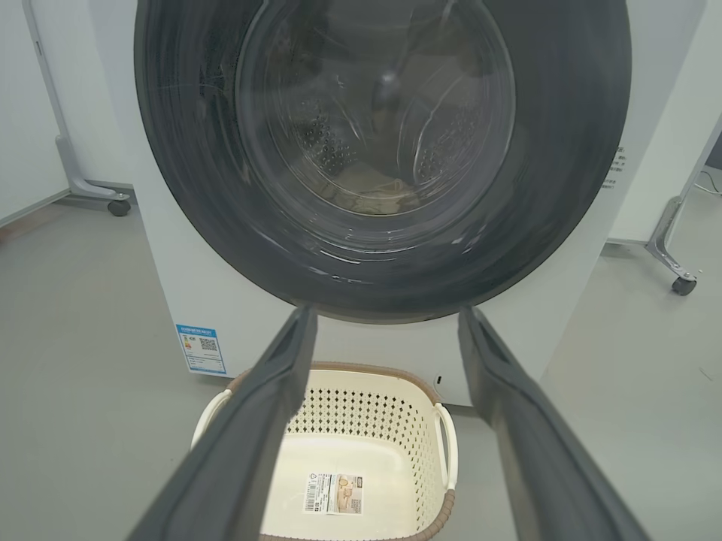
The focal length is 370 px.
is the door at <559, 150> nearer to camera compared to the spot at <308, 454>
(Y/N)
Y
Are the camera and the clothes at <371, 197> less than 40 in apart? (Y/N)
Y
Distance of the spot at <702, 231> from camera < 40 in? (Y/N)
N
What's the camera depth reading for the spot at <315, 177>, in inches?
18.2
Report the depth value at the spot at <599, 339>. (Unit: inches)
31.9
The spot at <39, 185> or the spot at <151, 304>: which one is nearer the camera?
spot at <151, 304>
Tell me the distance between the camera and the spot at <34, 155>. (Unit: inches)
42.0
